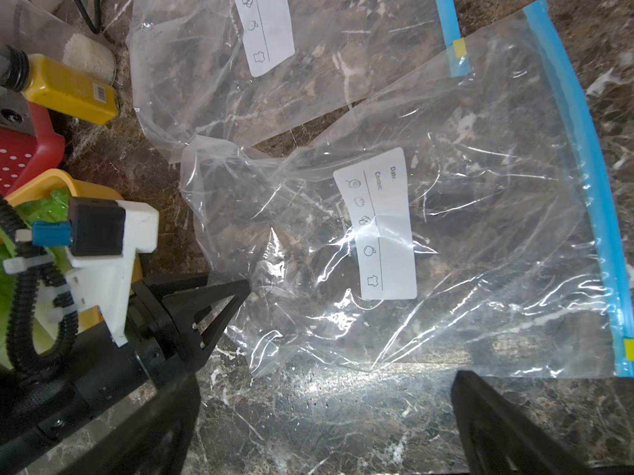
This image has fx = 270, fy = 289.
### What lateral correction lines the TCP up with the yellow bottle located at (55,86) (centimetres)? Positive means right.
-32

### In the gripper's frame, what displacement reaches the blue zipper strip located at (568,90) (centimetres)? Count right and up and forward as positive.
[18, 9, 16]

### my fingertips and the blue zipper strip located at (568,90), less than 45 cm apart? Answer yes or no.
Yes

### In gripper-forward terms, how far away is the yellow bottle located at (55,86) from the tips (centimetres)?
29

